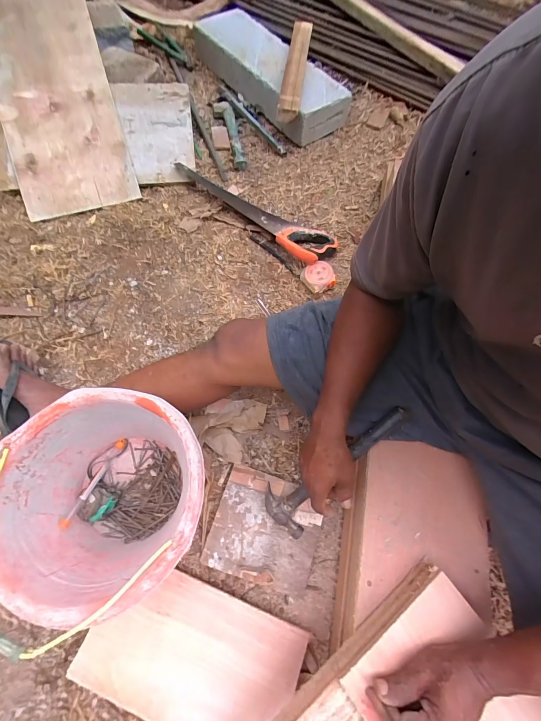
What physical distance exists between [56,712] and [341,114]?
1592 mm

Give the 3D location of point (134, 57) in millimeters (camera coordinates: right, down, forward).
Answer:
(-485, -1086, 1147)

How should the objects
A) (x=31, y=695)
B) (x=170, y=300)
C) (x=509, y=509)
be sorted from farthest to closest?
1. (x=170, y=300)
2. (x=31, y=695)
3. (x=509, y=509)

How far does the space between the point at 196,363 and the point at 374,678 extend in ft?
1.592

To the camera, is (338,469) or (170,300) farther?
(170,300)

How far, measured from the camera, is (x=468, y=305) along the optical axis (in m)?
0.285

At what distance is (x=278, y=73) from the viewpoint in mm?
1057

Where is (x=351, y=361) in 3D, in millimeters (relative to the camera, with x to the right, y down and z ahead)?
(111, 1, 440)

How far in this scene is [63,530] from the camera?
0.534 meters

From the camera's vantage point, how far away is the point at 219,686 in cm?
49.4

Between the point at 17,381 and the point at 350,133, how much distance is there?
120.9cm

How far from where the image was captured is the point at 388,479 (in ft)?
1.699

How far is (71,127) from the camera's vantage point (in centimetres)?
97.9

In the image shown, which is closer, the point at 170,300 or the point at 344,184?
the point at 170,300

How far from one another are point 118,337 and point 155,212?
1.412 feet

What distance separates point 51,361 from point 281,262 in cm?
61.1

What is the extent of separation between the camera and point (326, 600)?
1.896 ft

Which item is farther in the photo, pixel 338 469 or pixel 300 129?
pixel 300 129

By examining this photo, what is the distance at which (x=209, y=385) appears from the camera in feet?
1.863

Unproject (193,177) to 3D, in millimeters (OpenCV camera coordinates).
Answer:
(-235, -557, 976)

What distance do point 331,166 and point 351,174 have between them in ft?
0.243

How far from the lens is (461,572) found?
46.9cm

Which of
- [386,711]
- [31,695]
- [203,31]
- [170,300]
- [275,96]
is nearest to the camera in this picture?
[386,711]
